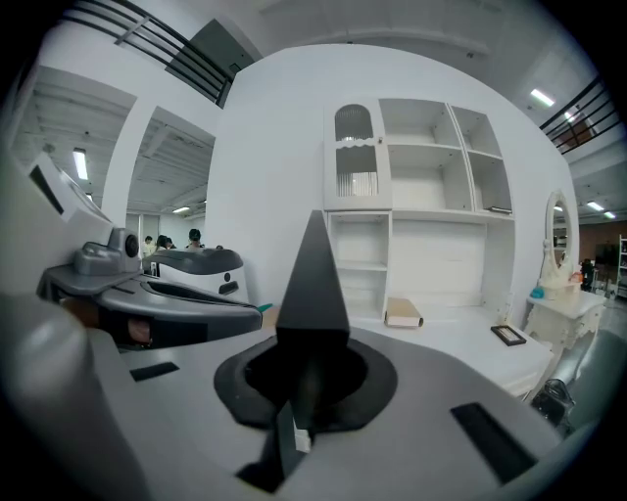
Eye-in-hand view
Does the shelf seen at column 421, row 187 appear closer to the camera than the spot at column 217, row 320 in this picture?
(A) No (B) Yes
(A)
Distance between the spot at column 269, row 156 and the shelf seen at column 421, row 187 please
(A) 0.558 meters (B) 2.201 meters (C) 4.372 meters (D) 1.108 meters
(D)
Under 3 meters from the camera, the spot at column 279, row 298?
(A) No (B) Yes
(B)
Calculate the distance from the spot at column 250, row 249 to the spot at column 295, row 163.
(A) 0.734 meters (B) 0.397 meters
(A)
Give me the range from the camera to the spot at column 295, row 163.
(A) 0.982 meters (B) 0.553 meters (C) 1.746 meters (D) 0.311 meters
(A)
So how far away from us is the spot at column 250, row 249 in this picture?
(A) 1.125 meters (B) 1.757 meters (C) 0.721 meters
(A)
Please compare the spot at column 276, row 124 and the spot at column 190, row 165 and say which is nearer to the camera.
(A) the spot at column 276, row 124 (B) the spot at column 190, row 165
(A)
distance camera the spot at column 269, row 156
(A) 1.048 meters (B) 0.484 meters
(A)
